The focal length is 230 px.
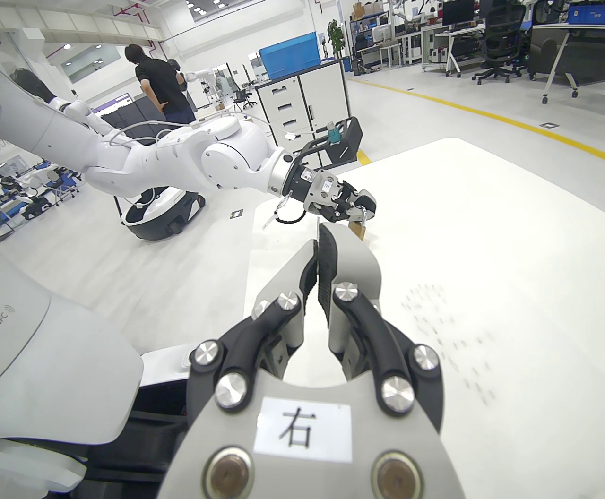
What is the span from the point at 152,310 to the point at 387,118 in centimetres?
371.1

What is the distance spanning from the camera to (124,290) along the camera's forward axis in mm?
1998

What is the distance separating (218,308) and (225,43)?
6.650 m

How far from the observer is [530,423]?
17.5cm

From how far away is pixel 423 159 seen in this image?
1.841 feet

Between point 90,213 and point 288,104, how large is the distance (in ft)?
13.944

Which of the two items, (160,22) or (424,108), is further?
(160,22)

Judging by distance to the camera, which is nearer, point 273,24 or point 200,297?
point 200,297

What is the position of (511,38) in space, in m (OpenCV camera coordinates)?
(3.114, -3.035, 3.078)

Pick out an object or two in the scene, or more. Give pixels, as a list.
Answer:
- padlock (358, 229)

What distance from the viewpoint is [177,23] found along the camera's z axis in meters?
5.117

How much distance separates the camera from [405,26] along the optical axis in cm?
492.2

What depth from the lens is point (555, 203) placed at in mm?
340

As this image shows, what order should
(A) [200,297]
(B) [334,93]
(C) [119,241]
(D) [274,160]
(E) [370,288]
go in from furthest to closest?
(C) [119,241]
(B) [334,93]
(A) [200,297]
(D) [274,160]
(E) [370,288]

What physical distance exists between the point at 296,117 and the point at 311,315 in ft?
7.131

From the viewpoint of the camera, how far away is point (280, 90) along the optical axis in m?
1.963

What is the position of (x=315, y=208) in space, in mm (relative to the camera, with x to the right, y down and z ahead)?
(15, -48, 378)

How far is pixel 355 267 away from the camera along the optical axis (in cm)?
9.7
